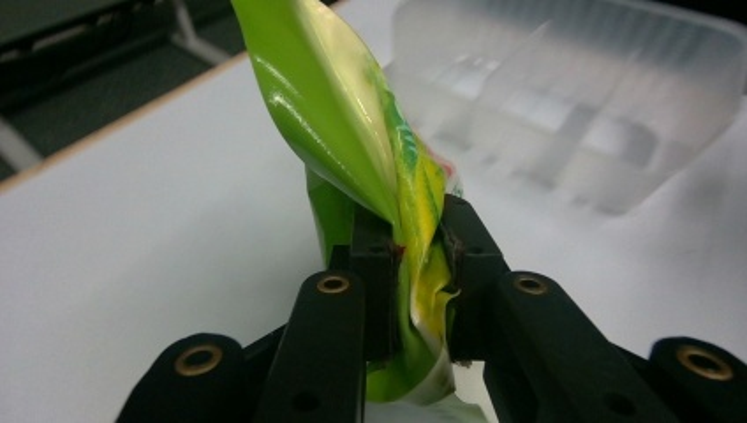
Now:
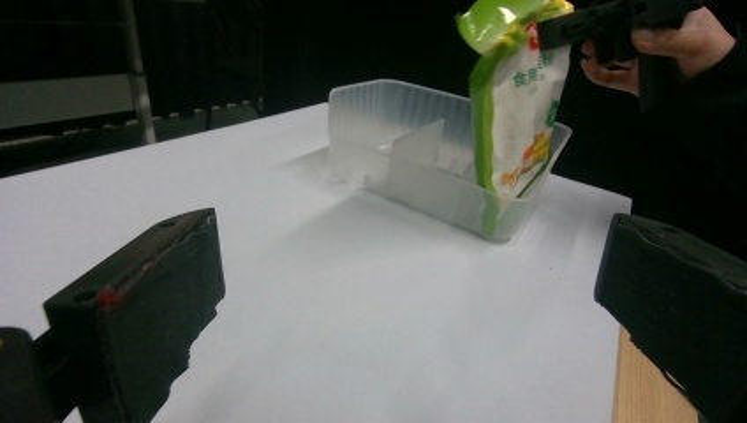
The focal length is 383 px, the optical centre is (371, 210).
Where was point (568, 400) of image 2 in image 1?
out of view
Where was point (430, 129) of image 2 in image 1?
[528, 45]
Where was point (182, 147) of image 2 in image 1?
[217, 90]
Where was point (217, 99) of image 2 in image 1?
out of view
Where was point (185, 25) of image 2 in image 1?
out of view
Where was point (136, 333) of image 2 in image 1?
on the gripper
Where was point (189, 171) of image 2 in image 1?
[231, 131]
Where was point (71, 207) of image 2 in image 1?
[116, 204]
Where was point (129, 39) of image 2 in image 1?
out of view
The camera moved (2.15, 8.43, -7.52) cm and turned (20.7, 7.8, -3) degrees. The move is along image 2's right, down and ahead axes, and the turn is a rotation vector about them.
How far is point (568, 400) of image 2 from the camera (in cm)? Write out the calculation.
Match in image 1: out of view, so can't triangulate
Depth ≈ 22.0 cm
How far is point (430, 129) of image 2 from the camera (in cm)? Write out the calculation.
Match in image 1: (528, 45)
Lens distortion: small
With the camera's turn undone = (528, 45) rotated by (-20.7, -7.8, 3) degrees = (464, 202)
Shift in y = 202 − 129 = 73 px
Pixels from centre = 202 − 210 = -8 px
Depth = (focal length × move down − pixels from centre × move ahead) ÷ shift = (383 × 8.43 − (-8) × (-7.52)) ÷ 73 = (3228.69 − 60.16) ÷ 73 = 3168.53 ÷ 73 = 43.4 cm
